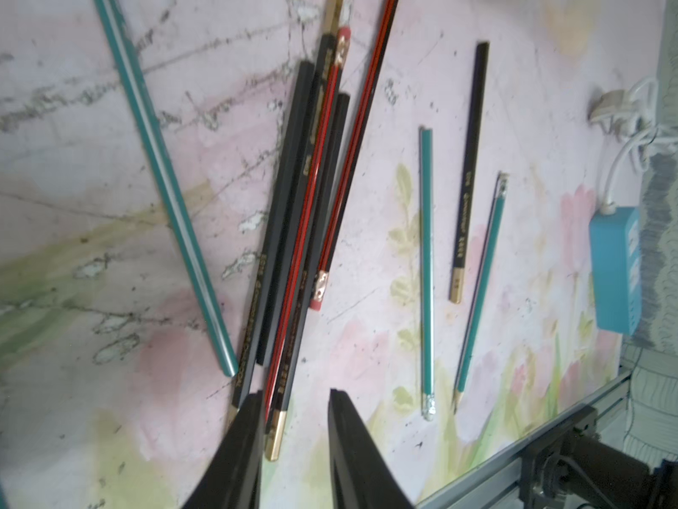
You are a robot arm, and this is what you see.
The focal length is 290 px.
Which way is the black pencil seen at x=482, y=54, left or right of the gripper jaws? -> right
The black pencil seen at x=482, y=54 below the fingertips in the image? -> no
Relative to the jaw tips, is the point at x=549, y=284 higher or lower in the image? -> higher
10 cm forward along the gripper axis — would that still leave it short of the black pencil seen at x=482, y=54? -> yes
